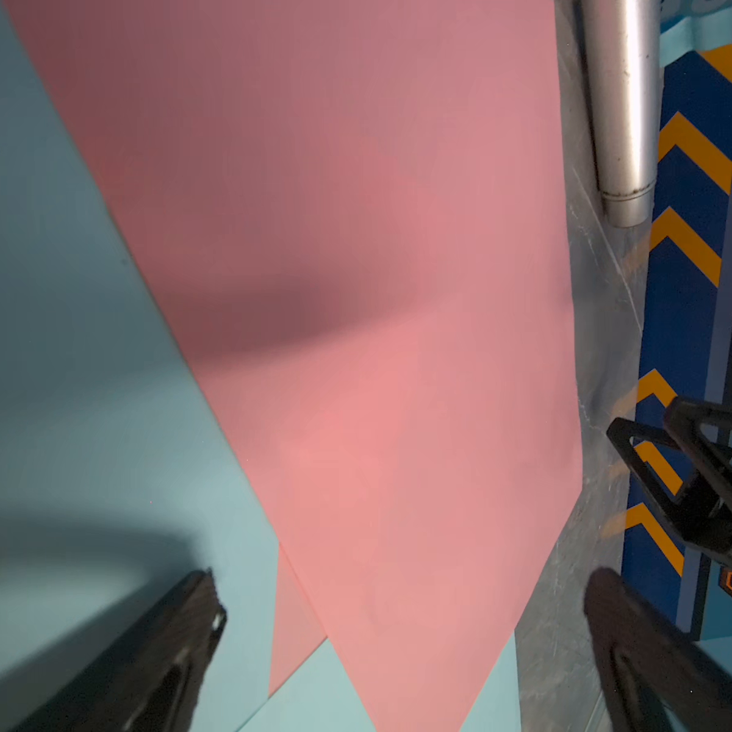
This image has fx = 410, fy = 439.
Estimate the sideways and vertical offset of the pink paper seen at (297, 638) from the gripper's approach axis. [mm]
To center the pink paper seen at (297, 638) on the tool axis, the gripper moves 33 mm to the left and 40 mm down.
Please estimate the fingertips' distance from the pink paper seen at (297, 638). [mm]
The straight-line distance between the gripper tips and the pink paper seen at (297, 638) is 54 mm.
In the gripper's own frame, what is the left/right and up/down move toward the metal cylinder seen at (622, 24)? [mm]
Aligning the claw with the metal cylinder seen at (622, 24) in gripper coordinates takes 104 mm to the right and 134 mm up.
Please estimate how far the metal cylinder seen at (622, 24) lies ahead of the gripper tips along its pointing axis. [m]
The remaining forward travel before the fingers are even with the metal cylinder seen at (622, 24) is 0.179 m.
